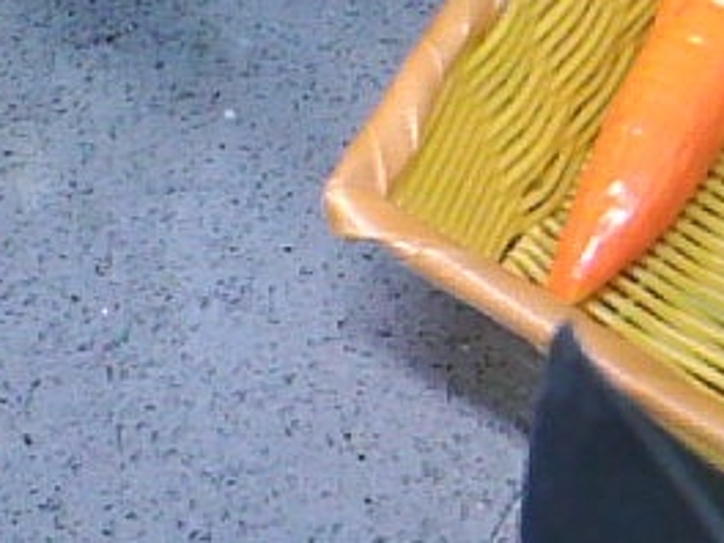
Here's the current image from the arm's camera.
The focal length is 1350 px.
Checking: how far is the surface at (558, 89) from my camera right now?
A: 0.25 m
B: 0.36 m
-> B
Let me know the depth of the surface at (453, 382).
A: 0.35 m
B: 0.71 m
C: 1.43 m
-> A
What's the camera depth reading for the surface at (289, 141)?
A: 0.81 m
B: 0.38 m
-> B
